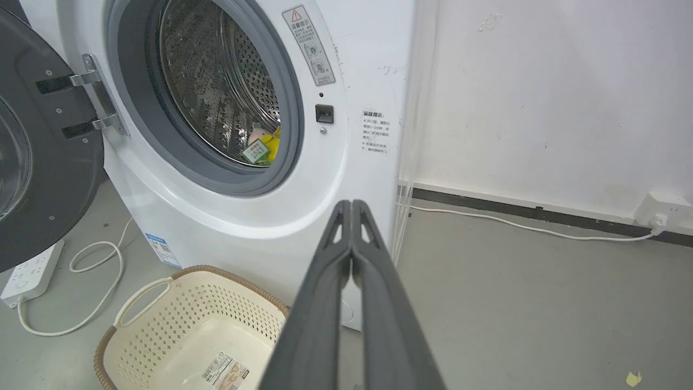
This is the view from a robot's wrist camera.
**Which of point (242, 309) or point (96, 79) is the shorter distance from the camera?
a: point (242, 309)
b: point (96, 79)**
b: point (96, 79)

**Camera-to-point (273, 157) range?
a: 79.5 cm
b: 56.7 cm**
b: 56.7 cm

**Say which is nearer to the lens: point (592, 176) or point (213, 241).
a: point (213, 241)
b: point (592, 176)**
a: point (213, 241)

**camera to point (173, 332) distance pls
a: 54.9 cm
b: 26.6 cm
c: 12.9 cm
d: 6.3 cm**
a: 54.9 cm

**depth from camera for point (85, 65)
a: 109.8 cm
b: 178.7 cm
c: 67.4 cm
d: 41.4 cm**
d: 41.4 cm

